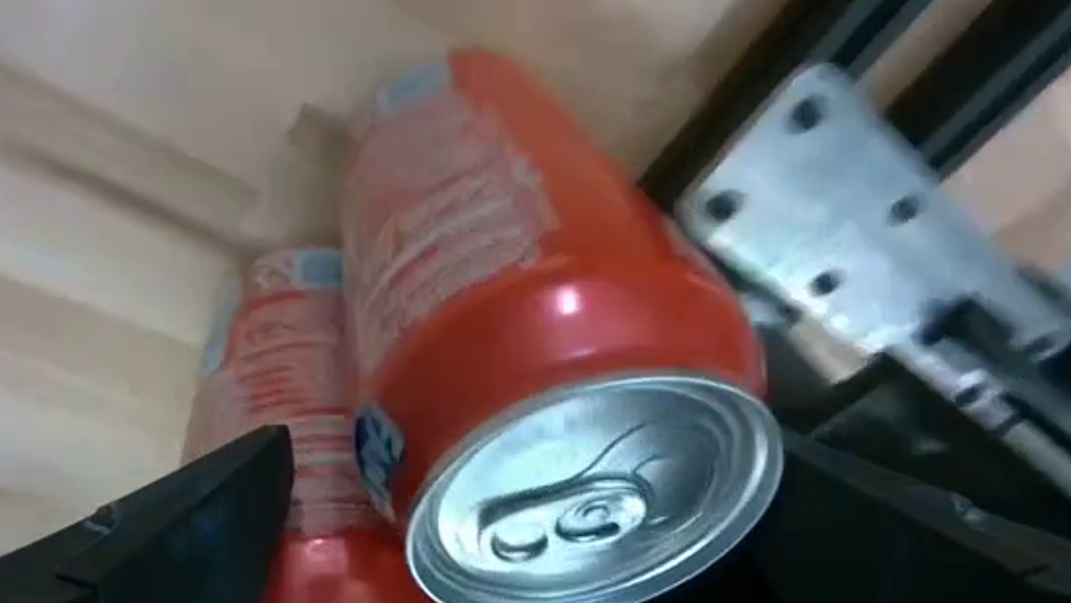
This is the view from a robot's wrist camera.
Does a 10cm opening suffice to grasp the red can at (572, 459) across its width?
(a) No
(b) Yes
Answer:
(b)
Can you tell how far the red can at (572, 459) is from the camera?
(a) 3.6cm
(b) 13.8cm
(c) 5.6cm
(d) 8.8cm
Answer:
(d)
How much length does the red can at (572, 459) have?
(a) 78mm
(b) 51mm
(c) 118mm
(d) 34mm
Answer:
(c)
